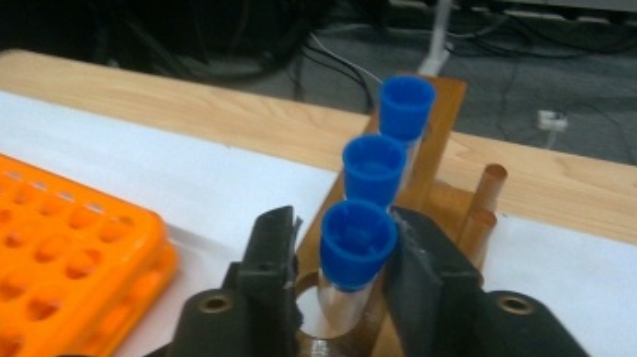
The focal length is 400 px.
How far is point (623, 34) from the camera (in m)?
1.563
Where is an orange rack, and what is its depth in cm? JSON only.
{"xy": [45, 260], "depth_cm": 19.2}
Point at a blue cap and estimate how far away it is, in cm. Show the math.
Pixel: (358, 225)
Opposite edges: (359, 201), (359, 287)
Size in pixels = 287 - 201 = 86 px
Actual size ~ 1.7 cm
Depth = focal length * actual size / size in pixels = 400 * 1.7 / 86 = 7.9 cm
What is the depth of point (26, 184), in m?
0.227
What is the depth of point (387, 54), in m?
1.626
